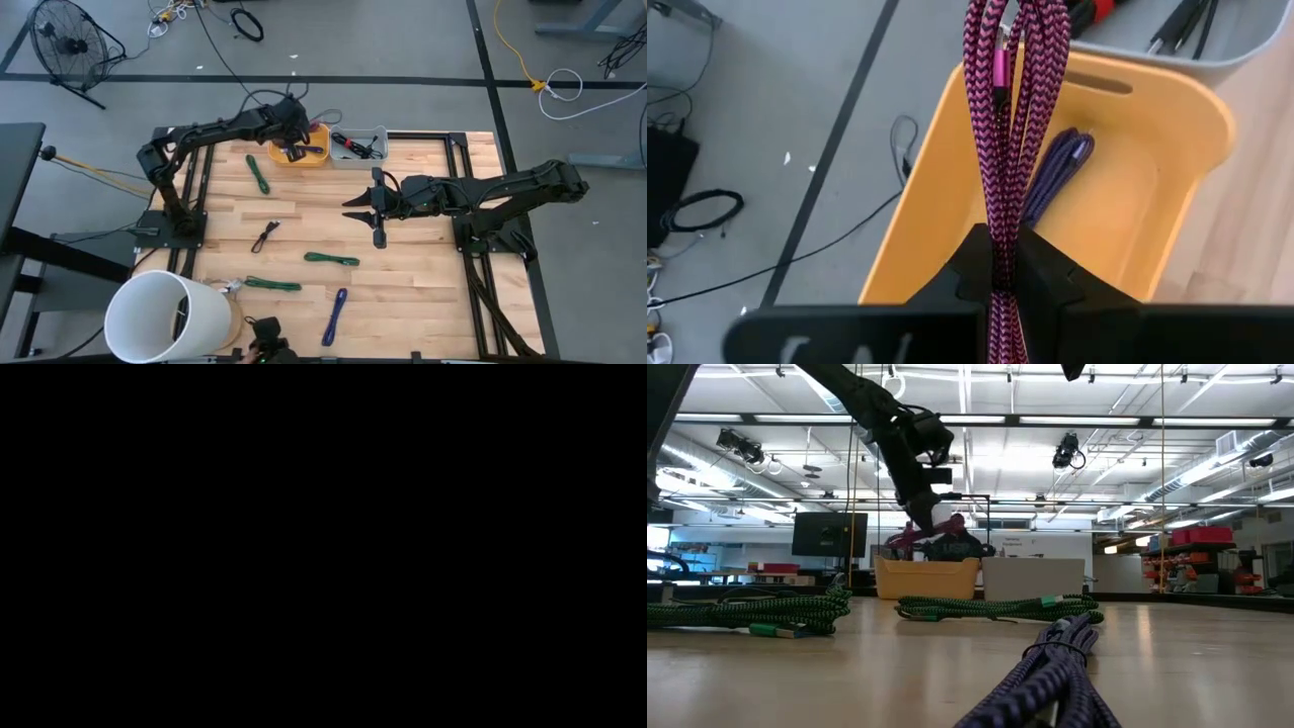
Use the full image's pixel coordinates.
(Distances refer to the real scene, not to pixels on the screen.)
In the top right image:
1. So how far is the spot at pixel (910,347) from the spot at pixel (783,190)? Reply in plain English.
The spot at pixel (783,190) lies at a distance from the spot at pixel (910,347) of about 1.71 meters.
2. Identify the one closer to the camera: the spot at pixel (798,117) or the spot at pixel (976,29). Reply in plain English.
Looking at the spot at pixel (798,117) and the spot at pixel (976,29), what sits nearer the lens is the spot at pixel (976,29).
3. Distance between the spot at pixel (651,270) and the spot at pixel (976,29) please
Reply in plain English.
From the spot at pixel (651,270) to the spot at pixel (976,29) it is 2.43 meters.
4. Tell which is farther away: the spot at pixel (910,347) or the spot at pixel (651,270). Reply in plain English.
Of the two, the spot at pixel (910,347) and the spot at pixel (651,270), the farther is the spot at pixel (651,270).
